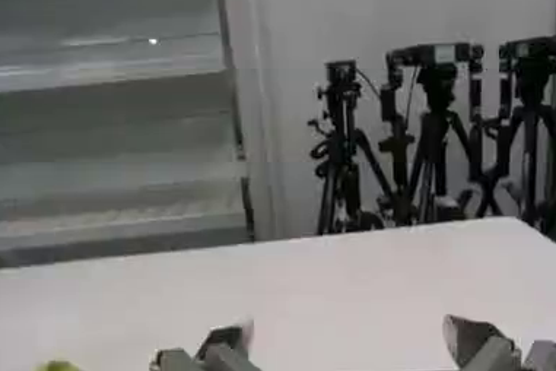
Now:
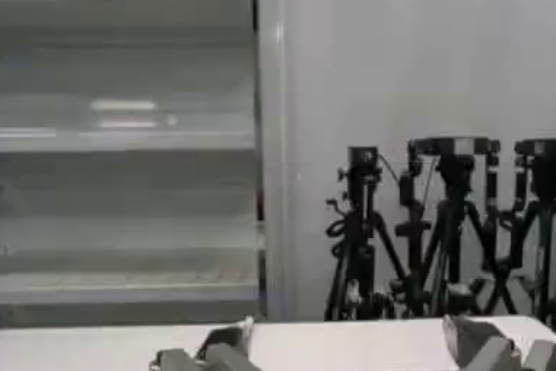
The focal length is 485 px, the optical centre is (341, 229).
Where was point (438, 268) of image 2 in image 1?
[424, 181]
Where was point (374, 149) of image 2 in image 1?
[351, 64]
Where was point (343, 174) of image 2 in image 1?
[322, 92]
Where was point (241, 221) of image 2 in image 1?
[221, 150]
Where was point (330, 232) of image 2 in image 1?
[314, 155]
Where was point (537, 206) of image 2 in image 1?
[522, 112]
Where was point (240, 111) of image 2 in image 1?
[209, 33]
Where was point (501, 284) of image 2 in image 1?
[488, 194]
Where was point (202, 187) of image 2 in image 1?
[180, 118]
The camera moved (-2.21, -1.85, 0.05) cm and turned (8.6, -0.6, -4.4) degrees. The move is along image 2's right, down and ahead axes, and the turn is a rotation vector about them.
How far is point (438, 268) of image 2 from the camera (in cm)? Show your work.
Same point in image 1: (424, 181)
Lens distortion: small
Corrected for the turn = (424, 181) rotated by (-8.6, 0.6, 4.4) degrees = (430, 261)
Shift in x = 430 − 438 = -8 px, too small to triangulate
Depth by eye ≈ 132.8 cm
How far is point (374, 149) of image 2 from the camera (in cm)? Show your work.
Same point in image 1: (351, 64)
Lens distortion: small
Corrected for the turn = (351, 64) rotated by (-8.6, 0.6, 4.4) degrees = (365, 143)
Shift in x = 365 − 374 = -9 px, too small to triangulate
Depth by eye ≈ 119.5 cm
